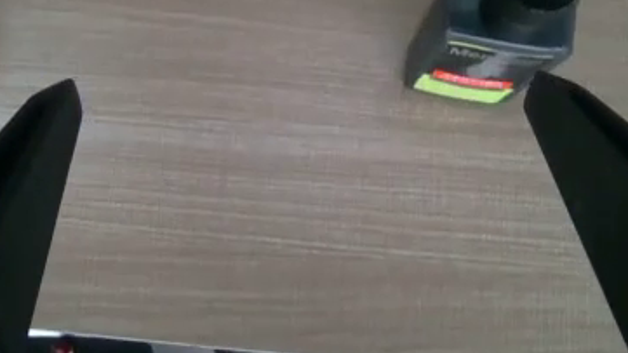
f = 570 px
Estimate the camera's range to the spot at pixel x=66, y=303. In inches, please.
Approximately 13.7 in.
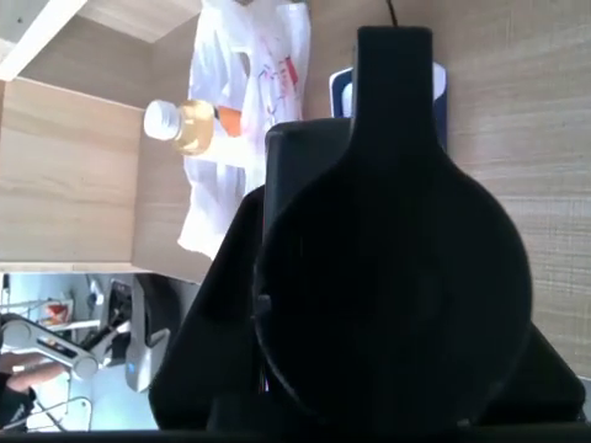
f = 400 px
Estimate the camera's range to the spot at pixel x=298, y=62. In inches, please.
Approximately 19.7 in.
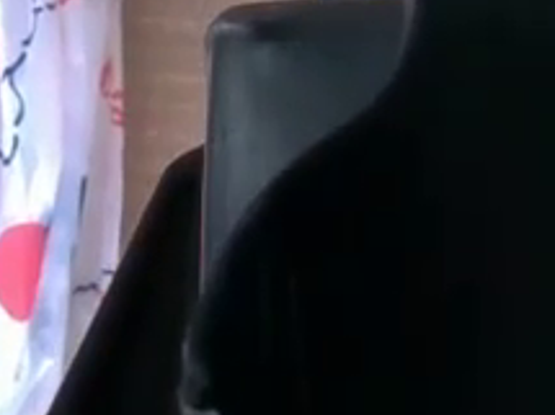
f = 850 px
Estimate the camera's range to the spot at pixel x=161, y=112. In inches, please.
Approximately 11.0 in.
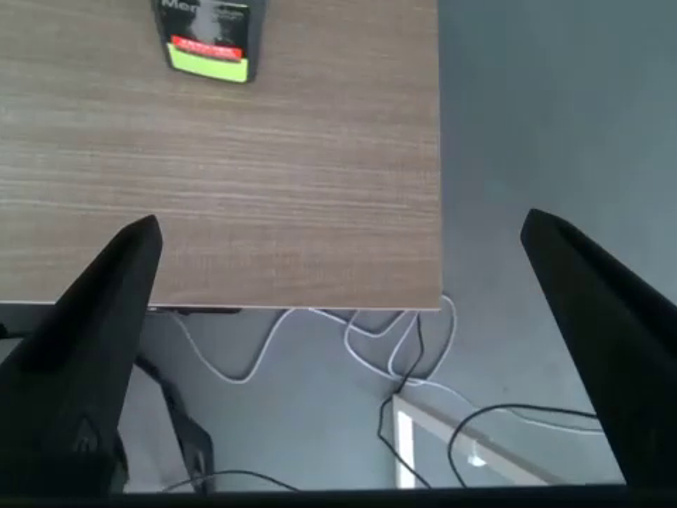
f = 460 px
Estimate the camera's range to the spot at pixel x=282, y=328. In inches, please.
Approximately 42.0 in.
